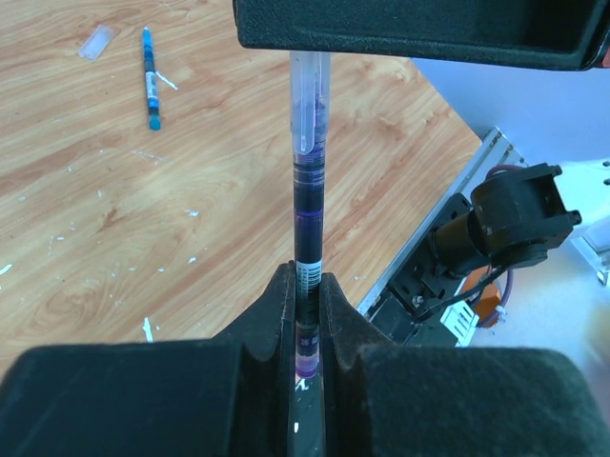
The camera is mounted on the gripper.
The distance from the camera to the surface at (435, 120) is 0.559 m.
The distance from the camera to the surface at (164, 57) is 0.375 m.
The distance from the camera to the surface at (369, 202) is 0.432 m.
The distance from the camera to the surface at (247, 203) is 0.357 m.
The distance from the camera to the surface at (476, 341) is 0.427 m.
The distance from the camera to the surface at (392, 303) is 0.393 m.
